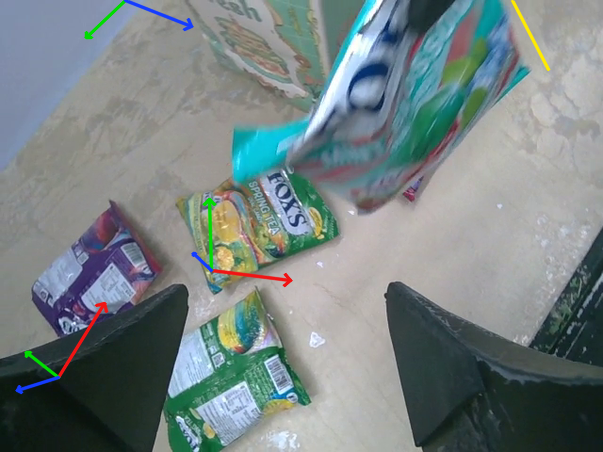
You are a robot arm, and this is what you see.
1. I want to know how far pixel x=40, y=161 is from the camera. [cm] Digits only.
53.3
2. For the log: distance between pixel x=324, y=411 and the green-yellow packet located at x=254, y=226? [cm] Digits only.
21.3
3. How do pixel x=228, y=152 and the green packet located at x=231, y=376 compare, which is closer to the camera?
green packet located at x=231, y=376
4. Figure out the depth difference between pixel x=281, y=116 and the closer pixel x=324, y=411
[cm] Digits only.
9.4
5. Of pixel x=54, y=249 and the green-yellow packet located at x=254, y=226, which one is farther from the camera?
pixel x=54, y=249
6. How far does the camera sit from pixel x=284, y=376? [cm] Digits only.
37.3
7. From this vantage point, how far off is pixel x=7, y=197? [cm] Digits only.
52.7
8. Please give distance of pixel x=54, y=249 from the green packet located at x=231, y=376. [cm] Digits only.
31.2
